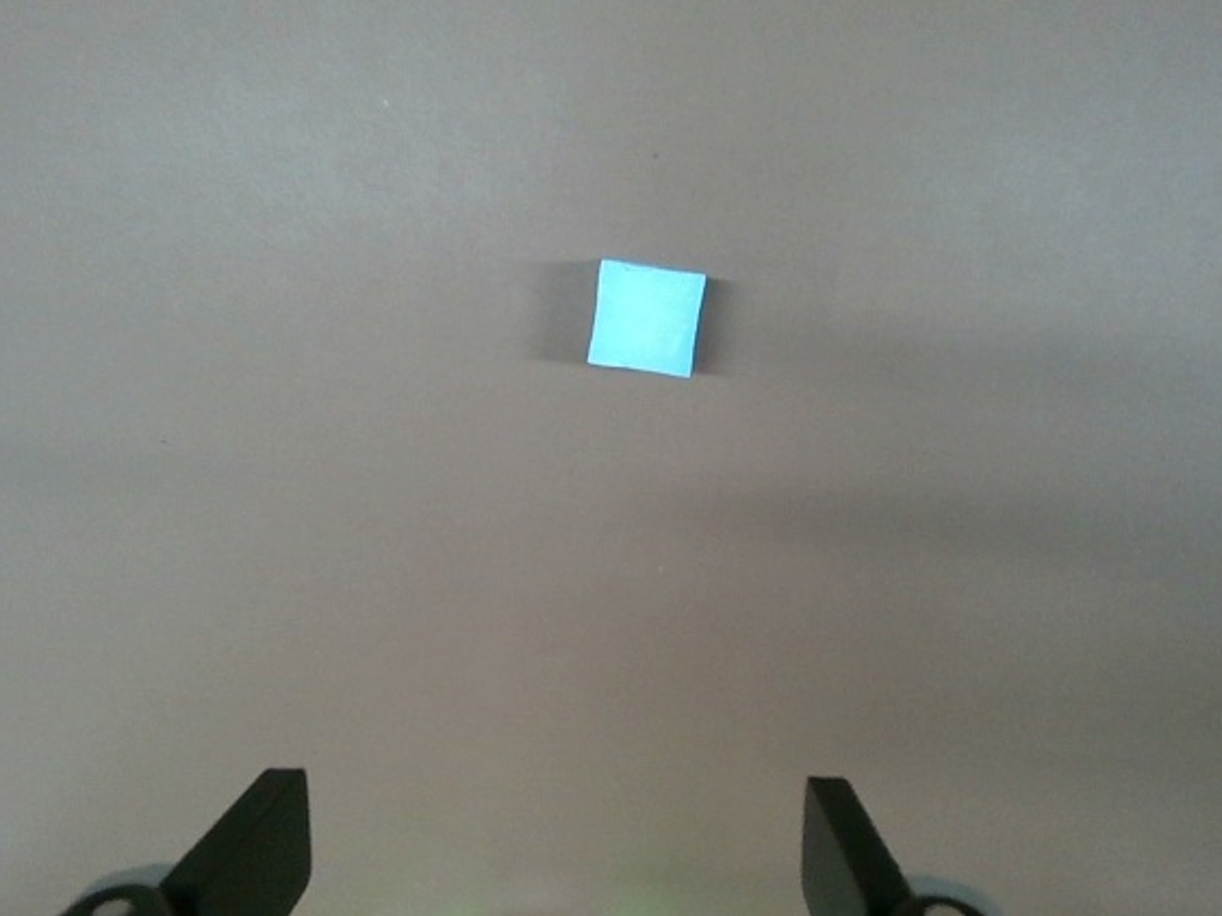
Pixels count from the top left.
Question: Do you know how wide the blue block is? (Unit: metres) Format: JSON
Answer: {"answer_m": 0.059}

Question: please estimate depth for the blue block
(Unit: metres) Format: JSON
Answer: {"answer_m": 0.481}

